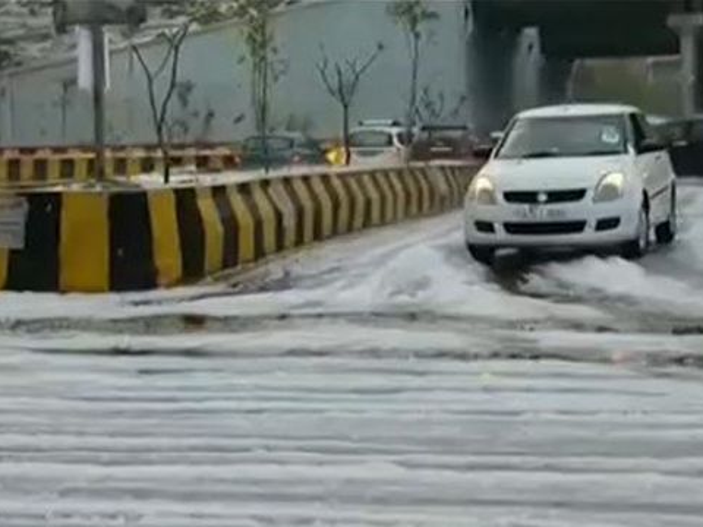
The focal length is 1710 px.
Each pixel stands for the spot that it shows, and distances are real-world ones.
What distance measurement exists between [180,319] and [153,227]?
177 centimetres

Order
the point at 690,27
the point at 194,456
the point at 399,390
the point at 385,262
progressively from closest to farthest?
1. the point at 194,456
2. the point at 399,390
3. the point at 385,262
4. the point at 690,27

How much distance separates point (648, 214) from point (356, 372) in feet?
24.2

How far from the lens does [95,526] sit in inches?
248

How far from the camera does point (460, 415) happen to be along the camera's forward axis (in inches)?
339

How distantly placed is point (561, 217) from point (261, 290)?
3.16 meters

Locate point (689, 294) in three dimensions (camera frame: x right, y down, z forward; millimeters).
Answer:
(2689, 251, 13658)

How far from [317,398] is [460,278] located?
19.6ft

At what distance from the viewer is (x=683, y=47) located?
67.5m

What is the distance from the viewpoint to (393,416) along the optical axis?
338 inches

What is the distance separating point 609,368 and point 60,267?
222 inches

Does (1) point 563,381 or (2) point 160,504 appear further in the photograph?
(1) point 563,381

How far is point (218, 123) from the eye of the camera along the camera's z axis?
68330mm

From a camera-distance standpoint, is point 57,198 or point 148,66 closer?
point 57,198

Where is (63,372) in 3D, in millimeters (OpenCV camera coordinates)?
(-1733, 657, 10290)

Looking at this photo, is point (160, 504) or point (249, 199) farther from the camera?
point (249, 199)

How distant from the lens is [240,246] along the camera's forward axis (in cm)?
1610

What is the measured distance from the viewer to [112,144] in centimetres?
6604

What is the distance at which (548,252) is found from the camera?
17.0 meters

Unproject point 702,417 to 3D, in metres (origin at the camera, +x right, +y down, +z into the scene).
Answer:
(1.73, 0.76, 8.45)

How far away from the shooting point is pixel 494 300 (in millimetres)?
13440

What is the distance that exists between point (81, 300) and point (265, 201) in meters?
3.87

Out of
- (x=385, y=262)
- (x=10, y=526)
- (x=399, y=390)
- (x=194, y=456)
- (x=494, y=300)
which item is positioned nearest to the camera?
(x=10, y=526)
